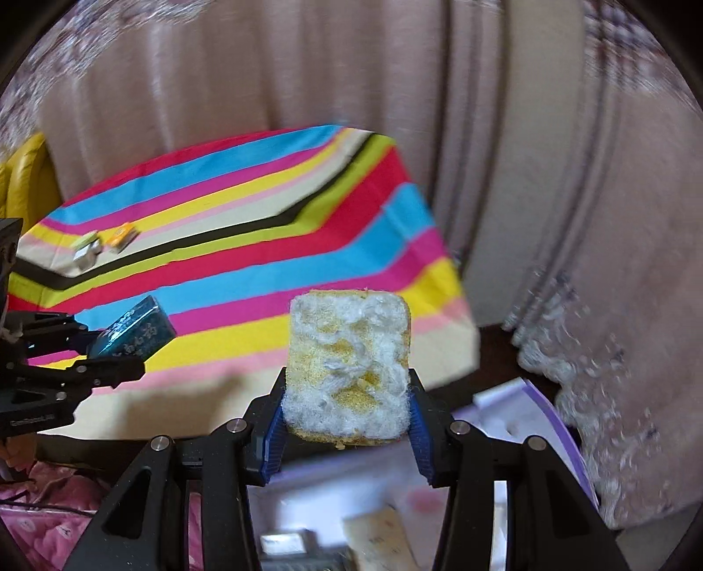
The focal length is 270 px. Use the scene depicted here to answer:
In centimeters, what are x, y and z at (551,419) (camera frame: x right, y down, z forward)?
(18.6, 10.8, 17.7)

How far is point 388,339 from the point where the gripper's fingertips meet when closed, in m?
0.043

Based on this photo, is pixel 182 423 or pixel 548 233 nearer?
pixel 182 423

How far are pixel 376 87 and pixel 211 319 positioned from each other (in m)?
0.518

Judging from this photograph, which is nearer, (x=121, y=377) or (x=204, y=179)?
(x=121, y=377)

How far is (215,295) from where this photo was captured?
311mm

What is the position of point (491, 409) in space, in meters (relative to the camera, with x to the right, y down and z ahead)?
(0.129, 0.097, 0.204)

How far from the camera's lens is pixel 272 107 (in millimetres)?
463

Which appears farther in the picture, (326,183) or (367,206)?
(326,183)

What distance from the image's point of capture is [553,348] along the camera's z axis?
672 mm

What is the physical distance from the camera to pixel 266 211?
1.506 feet

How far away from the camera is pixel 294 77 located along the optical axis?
1.359 feet

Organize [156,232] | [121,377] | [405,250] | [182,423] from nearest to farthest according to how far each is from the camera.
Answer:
[121,377], [182,423], [405,250], [156,232]

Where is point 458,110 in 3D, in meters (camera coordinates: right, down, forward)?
(0.215, -0.370, 0.395)

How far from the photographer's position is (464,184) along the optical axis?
0.504m

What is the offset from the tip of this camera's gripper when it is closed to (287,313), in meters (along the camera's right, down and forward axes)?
(-0.066, -0.024, 0.161)

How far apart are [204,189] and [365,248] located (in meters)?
0.398

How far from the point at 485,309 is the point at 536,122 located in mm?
633

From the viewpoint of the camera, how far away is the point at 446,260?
0.284 meters

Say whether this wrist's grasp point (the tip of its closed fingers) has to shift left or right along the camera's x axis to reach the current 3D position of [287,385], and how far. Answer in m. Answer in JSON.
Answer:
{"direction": "left", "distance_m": 0.023}

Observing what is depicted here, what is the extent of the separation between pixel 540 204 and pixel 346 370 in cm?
76.2

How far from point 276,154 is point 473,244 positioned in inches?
20.61

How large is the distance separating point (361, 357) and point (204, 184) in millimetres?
574

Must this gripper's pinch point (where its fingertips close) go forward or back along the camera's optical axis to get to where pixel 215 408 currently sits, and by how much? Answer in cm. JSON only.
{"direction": "forward", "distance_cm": 7.8}

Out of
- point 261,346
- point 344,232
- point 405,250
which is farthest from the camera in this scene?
point 344,232

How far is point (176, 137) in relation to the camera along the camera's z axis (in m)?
0.437

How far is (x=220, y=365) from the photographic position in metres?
0.240
